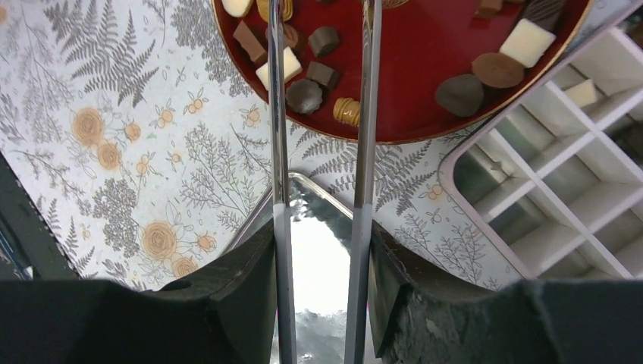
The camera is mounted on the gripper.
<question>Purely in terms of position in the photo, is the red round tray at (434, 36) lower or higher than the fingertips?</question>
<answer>The red round tray at (434, 36) is higher in the photo.</answer>
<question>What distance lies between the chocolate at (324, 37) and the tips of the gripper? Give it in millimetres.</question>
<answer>177 millimetres from the fingertips.</answer>
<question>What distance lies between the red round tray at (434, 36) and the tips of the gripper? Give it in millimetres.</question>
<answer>204 millimetres from the fingertips.</answer>
